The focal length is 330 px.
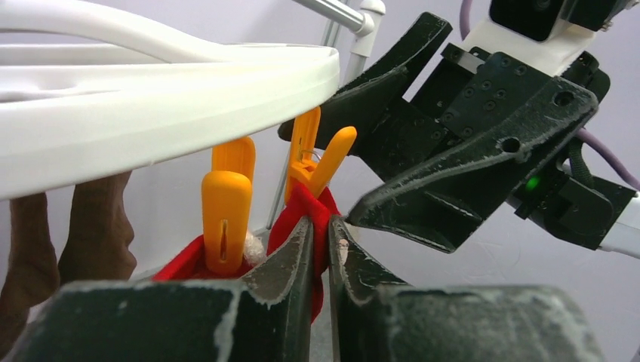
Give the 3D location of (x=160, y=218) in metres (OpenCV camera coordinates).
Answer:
(-0.333, 0.073, 0.656)

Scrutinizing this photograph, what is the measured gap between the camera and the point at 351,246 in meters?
0.105

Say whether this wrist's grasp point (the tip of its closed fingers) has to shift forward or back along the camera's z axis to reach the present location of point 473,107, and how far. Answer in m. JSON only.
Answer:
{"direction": "forward", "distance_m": 0.033}

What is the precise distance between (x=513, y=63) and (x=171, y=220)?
26.72 inches

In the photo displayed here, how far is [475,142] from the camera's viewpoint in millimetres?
152

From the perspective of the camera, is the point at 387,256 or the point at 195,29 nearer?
the point at 195,29

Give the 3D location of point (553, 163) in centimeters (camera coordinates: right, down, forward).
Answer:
(17.4, -1.4, 24.6)

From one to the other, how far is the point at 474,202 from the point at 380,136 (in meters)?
0.078

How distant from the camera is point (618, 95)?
0.556 m

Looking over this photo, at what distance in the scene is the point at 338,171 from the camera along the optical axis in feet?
2.923

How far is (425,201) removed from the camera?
150 millimetres

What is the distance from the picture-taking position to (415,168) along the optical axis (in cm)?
14.5

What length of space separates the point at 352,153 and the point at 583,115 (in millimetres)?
125

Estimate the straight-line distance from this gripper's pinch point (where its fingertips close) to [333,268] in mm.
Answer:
61

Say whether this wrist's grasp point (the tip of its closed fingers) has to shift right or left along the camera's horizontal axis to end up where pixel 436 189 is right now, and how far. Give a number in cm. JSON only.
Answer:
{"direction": "right", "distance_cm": 5.4}

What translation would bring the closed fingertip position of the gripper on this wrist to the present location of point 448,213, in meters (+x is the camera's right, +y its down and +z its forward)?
(0.063, -0.003, 0.011)

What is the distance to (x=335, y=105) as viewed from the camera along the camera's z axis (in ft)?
0.592

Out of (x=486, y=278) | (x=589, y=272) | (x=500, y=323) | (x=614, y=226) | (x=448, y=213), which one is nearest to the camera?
(x=500, y=323)

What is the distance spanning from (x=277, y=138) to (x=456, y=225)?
0.751 metres

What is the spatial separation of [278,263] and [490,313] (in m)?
0.066

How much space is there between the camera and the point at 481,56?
0.641 ft

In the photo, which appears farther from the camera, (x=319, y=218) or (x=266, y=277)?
(x=319, y=218)

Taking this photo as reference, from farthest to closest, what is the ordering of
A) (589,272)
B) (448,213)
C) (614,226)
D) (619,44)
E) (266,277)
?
(589,272)
(619,44)
(614,226)
(448,213)
(266,277)

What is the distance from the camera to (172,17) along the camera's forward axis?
1.675 ft

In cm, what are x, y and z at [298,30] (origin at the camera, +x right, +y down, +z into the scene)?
(-6.2, -35.3, 75.6)

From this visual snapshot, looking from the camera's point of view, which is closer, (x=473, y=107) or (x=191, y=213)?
(x=473, y=107)

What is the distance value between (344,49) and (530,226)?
1.957 feet
